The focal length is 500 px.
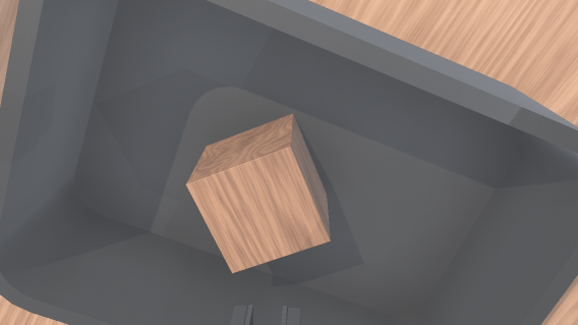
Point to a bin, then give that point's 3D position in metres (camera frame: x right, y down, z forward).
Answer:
(380, 147), at (0.048, -0.008, 0.261)

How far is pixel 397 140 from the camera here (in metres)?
0.26

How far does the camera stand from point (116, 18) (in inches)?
9.49

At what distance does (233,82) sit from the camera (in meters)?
0.25

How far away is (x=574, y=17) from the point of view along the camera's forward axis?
0.24m

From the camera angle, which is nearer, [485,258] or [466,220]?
[485,258]

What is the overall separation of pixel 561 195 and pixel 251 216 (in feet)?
0.45

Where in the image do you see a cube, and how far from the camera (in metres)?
(261,195), 0.219 metres

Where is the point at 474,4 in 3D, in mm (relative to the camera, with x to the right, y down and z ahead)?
(89, -75, 236)

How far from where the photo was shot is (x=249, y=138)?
0.25 meters

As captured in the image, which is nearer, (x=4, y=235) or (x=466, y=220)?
(x=4, y=235)

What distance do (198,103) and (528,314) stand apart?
0.18 metres

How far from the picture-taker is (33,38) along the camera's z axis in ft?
0.56

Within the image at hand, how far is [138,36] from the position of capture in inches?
9.60

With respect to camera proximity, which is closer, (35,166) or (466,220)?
(35,166)

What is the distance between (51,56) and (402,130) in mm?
166

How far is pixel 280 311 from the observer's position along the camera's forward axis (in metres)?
0.27

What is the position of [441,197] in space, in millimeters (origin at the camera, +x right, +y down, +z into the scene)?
(83, 19, 271)

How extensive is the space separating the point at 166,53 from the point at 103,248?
0.10 m
